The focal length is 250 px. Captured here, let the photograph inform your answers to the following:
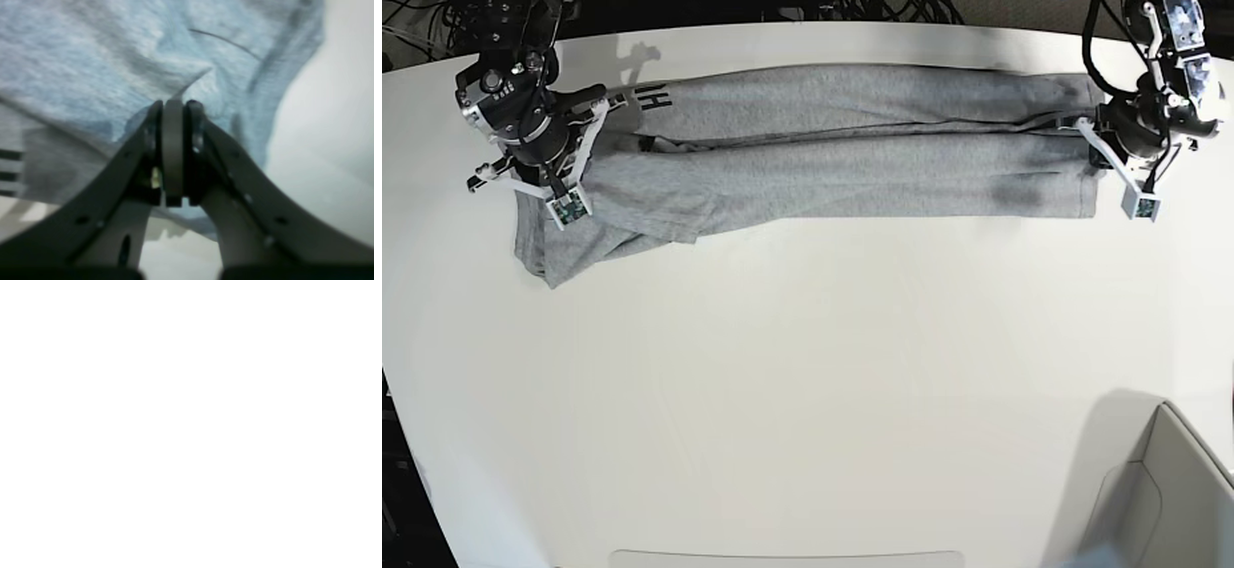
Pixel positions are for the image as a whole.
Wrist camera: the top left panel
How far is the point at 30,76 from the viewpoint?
12.6 cm

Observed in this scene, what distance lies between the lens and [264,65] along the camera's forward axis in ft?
0.529

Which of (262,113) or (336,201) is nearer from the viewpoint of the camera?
(262,113)

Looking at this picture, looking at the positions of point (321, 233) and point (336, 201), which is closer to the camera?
point (321, 233)

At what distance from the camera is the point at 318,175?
224mm

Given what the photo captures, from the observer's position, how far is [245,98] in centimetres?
16.3

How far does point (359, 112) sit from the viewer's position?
8.64 inches

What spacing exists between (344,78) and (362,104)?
37mm

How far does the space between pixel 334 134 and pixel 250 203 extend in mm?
194

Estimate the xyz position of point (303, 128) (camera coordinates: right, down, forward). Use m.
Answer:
(0.098, -0.009, 0.203)

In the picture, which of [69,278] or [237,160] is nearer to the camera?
[69,278]

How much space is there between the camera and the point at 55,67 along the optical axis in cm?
12.8

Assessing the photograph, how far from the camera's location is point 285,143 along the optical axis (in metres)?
0.201

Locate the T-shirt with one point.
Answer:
(88, 60)

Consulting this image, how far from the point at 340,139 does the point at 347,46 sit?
8.1cm

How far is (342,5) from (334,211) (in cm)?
19.0

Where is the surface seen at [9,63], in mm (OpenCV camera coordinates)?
(-87, -38, 123)

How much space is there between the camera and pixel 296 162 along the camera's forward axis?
211mm
